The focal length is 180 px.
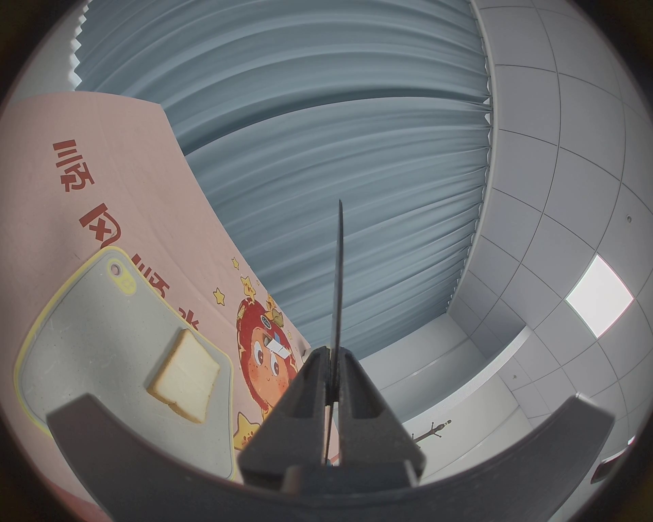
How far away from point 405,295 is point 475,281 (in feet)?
3.768

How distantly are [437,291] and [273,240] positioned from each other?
7.544 feet

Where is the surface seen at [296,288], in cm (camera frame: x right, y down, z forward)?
(-22.9, 21.9, 136.7)

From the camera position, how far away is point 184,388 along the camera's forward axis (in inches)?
5.20

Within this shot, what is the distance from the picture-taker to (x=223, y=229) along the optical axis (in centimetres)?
44.9

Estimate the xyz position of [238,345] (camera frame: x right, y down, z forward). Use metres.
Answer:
(-0.173, 0.168, 0.307)

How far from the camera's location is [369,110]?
773mm

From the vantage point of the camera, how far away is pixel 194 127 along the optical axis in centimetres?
56.1

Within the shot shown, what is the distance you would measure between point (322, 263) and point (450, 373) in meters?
2.737

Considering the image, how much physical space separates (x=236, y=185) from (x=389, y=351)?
306.3cm

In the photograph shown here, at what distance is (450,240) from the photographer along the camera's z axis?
1.663m

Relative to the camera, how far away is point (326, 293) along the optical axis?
1.510 m

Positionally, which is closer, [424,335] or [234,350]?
[234,350]

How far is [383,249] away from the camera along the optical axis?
1.418 m

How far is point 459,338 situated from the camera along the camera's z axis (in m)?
2.430

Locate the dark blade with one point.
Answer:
(338,272)

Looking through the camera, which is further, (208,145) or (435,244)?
(435,244)

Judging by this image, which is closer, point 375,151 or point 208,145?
point 208,145
